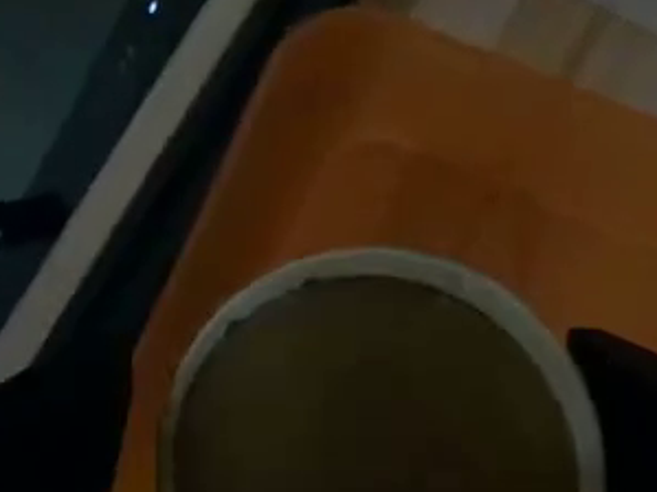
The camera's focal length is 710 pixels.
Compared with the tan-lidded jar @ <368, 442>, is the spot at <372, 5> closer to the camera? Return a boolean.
False
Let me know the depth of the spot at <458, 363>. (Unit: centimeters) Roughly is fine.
9
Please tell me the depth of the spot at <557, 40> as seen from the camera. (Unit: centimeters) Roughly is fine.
21
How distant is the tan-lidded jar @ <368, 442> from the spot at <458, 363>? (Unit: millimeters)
16
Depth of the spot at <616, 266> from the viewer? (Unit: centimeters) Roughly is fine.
20
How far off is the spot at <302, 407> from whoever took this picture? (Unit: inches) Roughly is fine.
4
